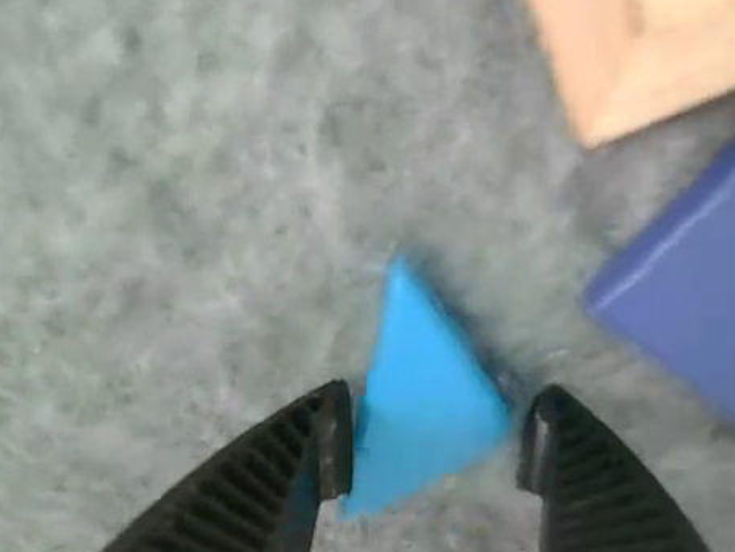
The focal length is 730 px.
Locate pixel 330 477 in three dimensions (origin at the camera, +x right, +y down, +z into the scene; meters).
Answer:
(-0.006, 0.031, 0.112)

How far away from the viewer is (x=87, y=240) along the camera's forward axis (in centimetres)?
11.5

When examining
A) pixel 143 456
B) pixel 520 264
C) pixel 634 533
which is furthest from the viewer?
pixel 143 456

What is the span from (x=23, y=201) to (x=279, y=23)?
4.8cm

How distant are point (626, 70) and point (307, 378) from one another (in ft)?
0.226

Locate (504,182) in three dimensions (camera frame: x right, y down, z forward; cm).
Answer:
(2.0, -1.4, 10.6)

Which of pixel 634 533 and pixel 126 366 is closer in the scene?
pixel 634 533

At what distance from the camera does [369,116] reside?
4.06 inches

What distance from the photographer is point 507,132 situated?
4.05 inches

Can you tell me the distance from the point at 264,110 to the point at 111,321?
45mm

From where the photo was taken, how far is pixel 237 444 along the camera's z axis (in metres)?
0.105

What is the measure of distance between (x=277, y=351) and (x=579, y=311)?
0.162 feet

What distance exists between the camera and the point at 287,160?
10.7 cm

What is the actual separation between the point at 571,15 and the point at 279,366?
2.77 inches

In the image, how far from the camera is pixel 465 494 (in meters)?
0.133

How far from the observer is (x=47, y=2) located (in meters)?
0.099

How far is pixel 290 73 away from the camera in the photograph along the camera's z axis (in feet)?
0.332

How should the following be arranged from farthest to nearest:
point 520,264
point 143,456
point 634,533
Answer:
point 143,456, point 520,264, point 634,533

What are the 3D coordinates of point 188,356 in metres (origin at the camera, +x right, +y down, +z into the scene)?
(-0.030, 0.013, 0.123)

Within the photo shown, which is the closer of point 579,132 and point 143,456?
point 579,132

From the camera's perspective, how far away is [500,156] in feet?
0.343

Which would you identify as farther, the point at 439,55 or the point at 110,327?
the point at 110,327

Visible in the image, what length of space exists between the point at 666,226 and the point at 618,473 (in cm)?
3.5
